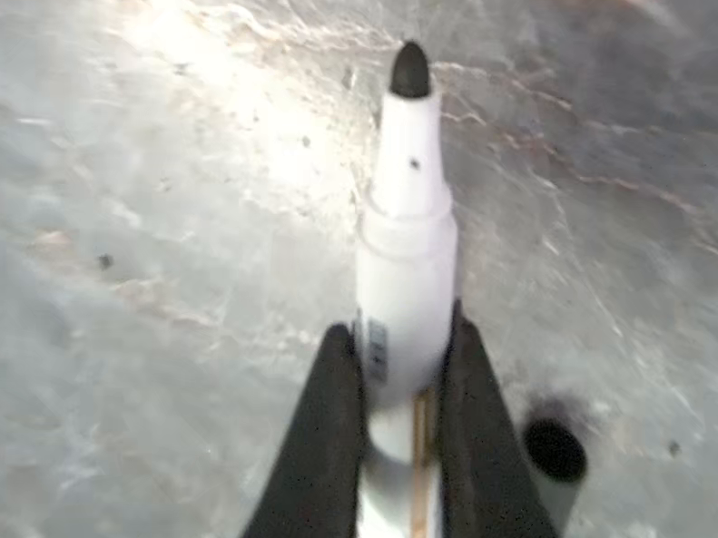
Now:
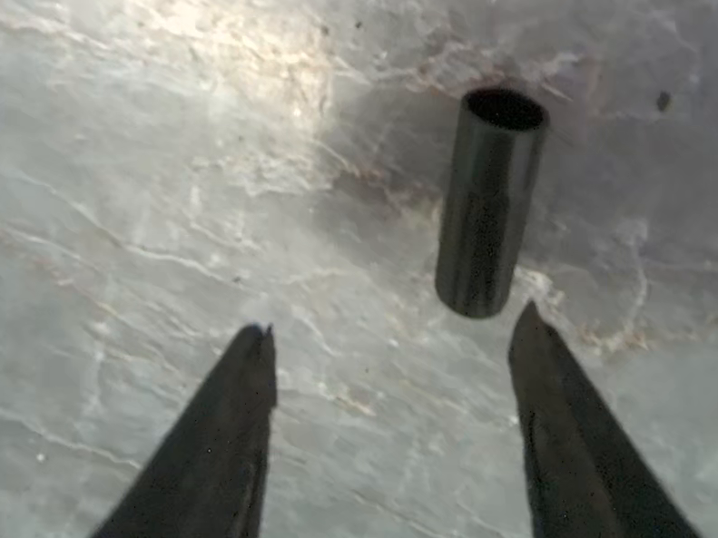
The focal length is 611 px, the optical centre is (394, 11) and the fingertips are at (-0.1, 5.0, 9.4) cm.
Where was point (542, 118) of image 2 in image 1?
[578, 447]
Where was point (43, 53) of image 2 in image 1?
[196, 339]
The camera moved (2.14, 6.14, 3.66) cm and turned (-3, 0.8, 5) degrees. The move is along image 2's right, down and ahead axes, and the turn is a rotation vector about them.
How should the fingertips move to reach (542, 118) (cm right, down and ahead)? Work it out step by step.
Same point in image 1: (578, 447)
Lens distortion: small, but non-square pixels can throw off triangulation
Depth by eye ≈ 9.7 cm
Right of the camera = (x - centre x) · depth / focal length = (542 - 394) · 9.7 / 611 = 2.3 cm
Down from the camera = (y - centre y) · depth / focal length = (118 - 11) · 9.7 / 611 = 1.7 cm
From the fingertips = (right, down, depth) - fingertips = (2.3, 1.7, 9.7) - (-0.1, 5.0, 9.4) = (2.4, -3.3, 0.3) cm
Is that point where the fingertips would close? no
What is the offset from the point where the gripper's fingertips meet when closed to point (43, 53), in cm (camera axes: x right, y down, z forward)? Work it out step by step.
Same point in image 1: (196, 339)
Lens distortion: small, but non-square pixels can throw off triangulation
Depth by eye ≈ 11.1 cm
Right of the camera = (x - centre x) · depth / focal length = (43 - 394) · 11.1 / 611 = -6.4 cm
Down from the camera = (y - centre y) · depth / focal length = (53 - 11) · 11.1 / 611 = 0.8 cm
From the fingertips = (right, down, depth) - fingertips = (-6.4, 0.8, 11.1) - (-0.1, 5.0, 9.4) = (-6.3, -4.2, 1.7) cm
Is that point where the fingertips would close? no
